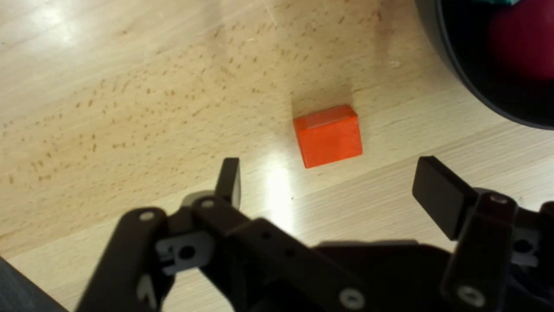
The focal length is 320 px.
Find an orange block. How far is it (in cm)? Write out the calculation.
Location: (327, 129)
Endpoints: (299, 143), (358, 128)
Span in the image = √((358 - 299)² + (143 - 128)²) = 61 px
True span ≈ 3.6 cm
Distance from the camera = focal length · true span / span in the image = 320 · 3.6 / 61 = 18.9 cm
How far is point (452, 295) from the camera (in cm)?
6.8
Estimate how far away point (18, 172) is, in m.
0.206
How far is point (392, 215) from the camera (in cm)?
25.1
